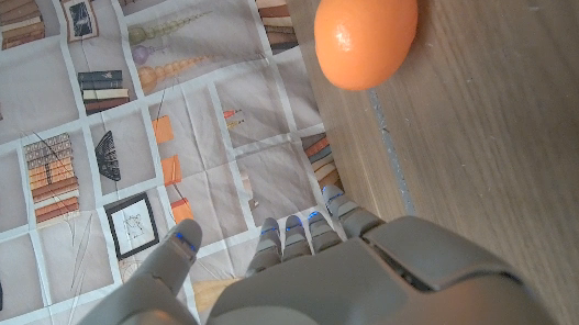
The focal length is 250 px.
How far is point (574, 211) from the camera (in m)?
0.114
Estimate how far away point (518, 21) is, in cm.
11.4
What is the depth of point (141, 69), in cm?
56.1
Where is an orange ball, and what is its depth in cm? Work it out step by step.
Pixel: (364, 23)
Opposite edges: (315, 42), (411, 42)
Apparent size = 411 - 315 = 96 px
Physical size ≈ 6.5 cm
Distance = focal length · physical size / apparent size = 250 · 6.5 / 96 = 16.9 cm
